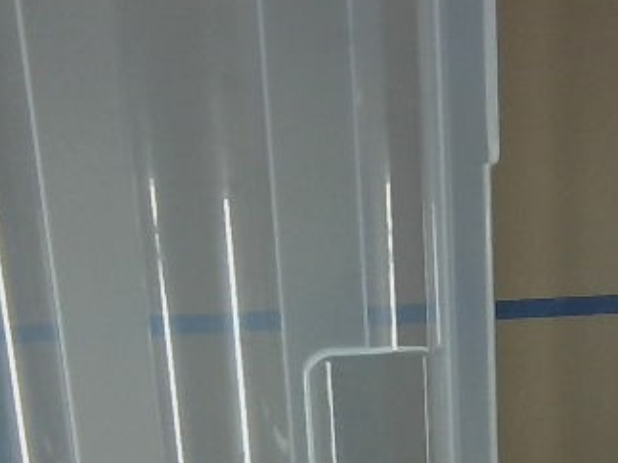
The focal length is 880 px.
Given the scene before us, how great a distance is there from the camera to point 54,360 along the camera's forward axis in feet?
1.475

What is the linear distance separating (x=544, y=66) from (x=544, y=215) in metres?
0.072

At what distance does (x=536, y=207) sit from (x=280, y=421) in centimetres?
16.9

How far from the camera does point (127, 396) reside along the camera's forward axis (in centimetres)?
45.1

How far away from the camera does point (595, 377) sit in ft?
1.457

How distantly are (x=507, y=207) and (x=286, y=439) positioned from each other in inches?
6.43

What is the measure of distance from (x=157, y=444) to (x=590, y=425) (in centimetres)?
22.4

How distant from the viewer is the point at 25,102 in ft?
1.419

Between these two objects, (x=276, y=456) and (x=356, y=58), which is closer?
(x=356, y=58)

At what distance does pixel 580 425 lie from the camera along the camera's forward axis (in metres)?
0.448

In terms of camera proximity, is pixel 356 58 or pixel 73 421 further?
pixel 73 421

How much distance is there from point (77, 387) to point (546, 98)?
0.270 metres

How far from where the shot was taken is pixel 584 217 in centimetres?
43.3

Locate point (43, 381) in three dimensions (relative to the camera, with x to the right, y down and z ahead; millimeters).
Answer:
(-129, 74, 451)

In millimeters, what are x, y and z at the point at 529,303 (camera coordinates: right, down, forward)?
(112, 36, 440)

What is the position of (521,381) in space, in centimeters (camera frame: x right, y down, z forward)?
(11.0, 7.8, 44.5)

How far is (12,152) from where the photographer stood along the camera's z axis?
1.430 ft

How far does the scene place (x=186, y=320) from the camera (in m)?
0.445

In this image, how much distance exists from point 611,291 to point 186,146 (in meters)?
0.222

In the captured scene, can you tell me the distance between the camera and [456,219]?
0.794 ft
